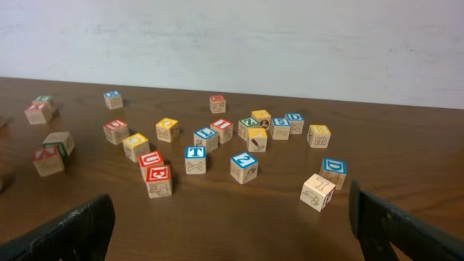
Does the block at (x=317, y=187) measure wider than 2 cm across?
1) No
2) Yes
2)

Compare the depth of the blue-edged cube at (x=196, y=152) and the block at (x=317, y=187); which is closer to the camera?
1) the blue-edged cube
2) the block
2)

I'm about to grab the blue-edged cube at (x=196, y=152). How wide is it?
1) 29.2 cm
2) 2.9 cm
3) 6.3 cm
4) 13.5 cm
2)

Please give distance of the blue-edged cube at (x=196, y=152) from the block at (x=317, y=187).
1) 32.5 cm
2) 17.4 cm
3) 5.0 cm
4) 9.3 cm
2)

